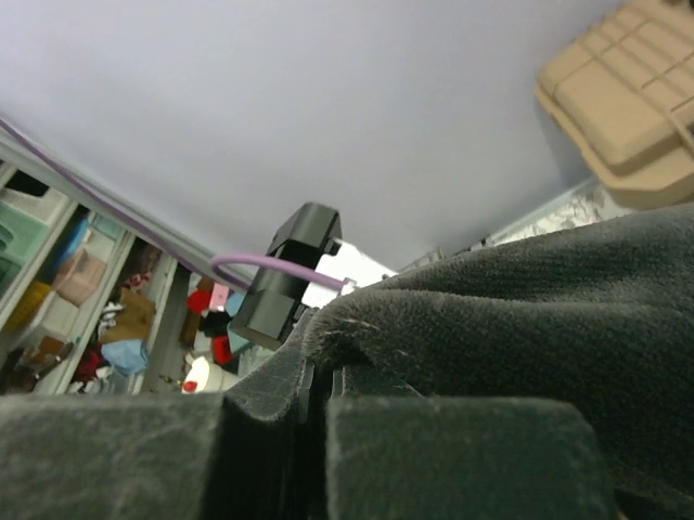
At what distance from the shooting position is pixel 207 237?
2.371 feet

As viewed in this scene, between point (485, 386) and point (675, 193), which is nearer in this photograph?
point (485, 386)

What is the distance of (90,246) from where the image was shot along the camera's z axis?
234.9 cm

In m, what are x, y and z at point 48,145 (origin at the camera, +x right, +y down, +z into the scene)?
(-0.423, -0.165, 0.588)

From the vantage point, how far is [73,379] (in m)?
1.892

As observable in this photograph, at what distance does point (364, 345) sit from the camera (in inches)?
3.70

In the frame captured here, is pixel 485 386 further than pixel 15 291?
No

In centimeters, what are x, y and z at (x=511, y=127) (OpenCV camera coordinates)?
(23.6, -19.9, 62.0)

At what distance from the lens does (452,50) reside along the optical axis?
0.541 m

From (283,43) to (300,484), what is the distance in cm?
55.3

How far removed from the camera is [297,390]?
0.079 metres

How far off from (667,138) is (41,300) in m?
2.484

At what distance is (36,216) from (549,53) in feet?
8.434

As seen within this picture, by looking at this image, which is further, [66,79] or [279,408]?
[66,79]

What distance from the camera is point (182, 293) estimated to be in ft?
9.084

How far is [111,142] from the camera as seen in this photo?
591 millimetres

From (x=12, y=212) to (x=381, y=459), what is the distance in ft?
9.033

